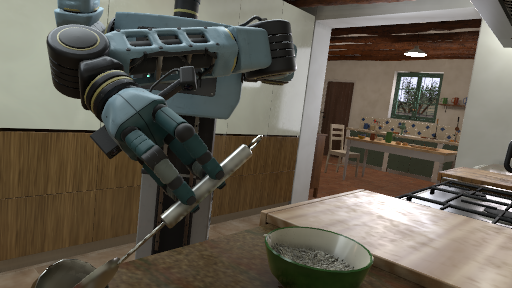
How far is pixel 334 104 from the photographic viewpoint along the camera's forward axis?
30.484 feet

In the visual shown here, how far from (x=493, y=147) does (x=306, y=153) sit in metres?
1.871

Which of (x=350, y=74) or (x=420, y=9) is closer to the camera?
(x=420, y=9)

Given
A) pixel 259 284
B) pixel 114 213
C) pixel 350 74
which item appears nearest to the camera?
pixel 259 284

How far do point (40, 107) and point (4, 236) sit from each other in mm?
757

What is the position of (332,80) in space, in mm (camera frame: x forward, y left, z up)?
(9313, -2042, 1695)

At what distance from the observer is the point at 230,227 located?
125.38 inches

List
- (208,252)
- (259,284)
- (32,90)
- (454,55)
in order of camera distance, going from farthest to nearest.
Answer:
(454,55) → (32,90) → (208,252) → (259,284)

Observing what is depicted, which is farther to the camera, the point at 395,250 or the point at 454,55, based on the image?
the point at 454,55

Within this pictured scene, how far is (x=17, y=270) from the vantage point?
6.761 ft

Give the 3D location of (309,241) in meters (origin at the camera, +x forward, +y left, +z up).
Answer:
(0.516, -0.079, -0.144)

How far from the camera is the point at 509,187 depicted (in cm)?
148.1

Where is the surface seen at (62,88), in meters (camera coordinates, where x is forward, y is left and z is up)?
(0.415, 0.230, 0.066)

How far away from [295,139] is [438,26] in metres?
2.848

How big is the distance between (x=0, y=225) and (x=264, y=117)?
7.375ft

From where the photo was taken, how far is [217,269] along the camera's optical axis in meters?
0.485

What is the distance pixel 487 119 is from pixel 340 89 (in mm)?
6547

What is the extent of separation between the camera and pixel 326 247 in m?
0.510

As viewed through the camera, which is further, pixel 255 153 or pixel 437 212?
pixel 255 153

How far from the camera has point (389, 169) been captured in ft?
25.344

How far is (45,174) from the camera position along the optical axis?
6.819ft

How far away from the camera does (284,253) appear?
1.546ft

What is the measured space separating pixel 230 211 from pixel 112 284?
2.932 meters
